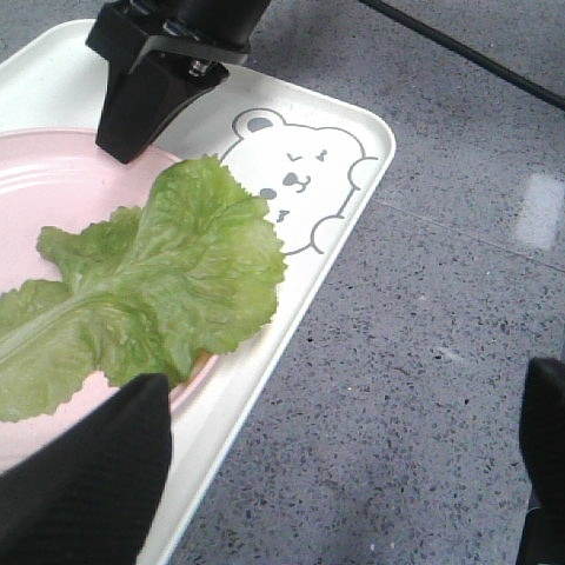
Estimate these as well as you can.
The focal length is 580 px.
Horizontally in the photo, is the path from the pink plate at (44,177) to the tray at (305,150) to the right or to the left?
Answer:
right
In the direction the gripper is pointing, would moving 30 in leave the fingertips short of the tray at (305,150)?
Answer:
no
